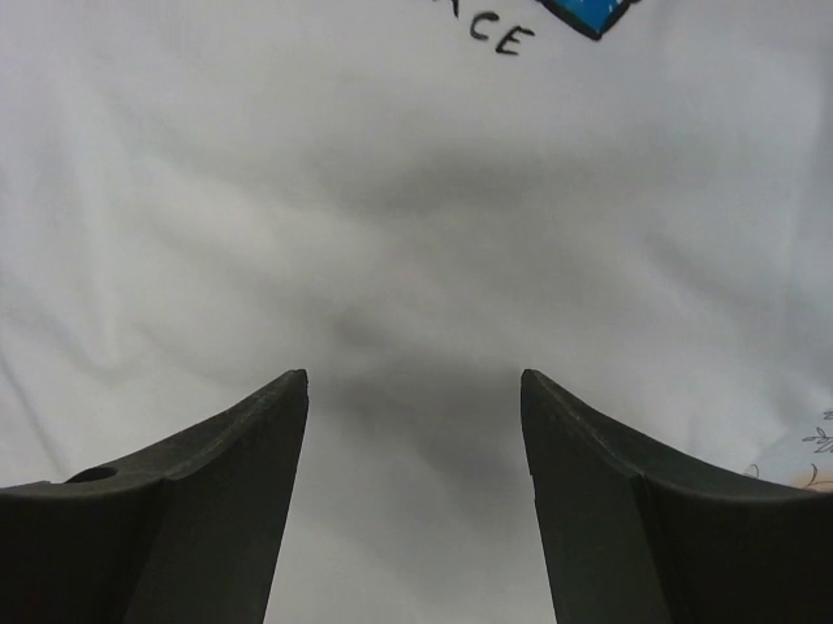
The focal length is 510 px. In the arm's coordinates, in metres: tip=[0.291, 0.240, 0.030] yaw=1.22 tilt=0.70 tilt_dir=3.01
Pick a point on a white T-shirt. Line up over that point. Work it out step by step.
White T-shirt: pixel (409, 211)
Going straight down, the gripper lands at: (420, 370)
Error right in the image: about -0.003 m
Error up in the image: about 0.050 m
Image right, in the arm's axes = (cos(yaw), sin(yaw)) = (cos(1.22), sin(1.22)) = (0.344, 0.939)
Image up, in the arm's axes = (-sin(yaw), cos(yaw)) = (-0.939, 0.344)
Move = error right * image right + error up * image up = -0.003 * (0.344, 0.939) + 0.050 * (-0.939, 0.344) = (-0.048, 0.014) m
Target = tip + move = (0.291, 0.240) + (-0.048, 0.014) = (0.243, 0.254) m
Distance to move = sqrt((-0.048)^2 + 0.014^2) = 0.050 m
Lined up before moving (within 0.02 m)? 0.050 >= 0.02, so no
